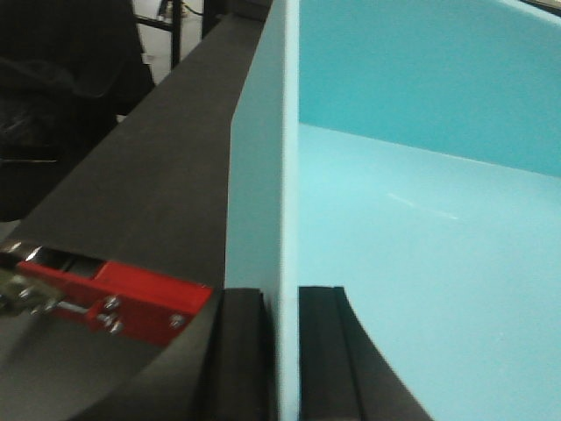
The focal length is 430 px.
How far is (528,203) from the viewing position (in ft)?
0.919

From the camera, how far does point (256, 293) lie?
11.0 centimetres

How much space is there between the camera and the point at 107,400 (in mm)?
73

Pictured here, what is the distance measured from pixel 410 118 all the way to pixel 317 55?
6.7 cm

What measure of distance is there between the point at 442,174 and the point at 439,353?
103mm

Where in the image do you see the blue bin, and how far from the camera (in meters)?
(421,246), 0.243 meters

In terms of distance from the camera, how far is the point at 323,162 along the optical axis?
246mm

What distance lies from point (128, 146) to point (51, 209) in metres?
0.161

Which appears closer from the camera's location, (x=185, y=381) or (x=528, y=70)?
(x=185, y=381)

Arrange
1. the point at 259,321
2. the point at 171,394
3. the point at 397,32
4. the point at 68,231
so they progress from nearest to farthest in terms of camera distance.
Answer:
the point at 171,394 → the point at 259,321 → the point at 397,32 → the point at 68,231

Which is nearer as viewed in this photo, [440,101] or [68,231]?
[440,101]

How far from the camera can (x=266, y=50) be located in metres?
0.197

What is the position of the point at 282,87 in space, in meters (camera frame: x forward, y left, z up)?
(0.144, -0.004, 0.035)

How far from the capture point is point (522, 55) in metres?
0.231

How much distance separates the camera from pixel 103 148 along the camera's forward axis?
2.122 ft

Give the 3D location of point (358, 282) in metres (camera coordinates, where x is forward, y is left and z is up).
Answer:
(0.226, -0.046, -0.047)

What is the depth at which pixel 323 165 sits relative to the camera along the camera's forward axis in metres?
0.245

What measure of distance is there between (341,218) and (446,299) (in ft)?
0.235
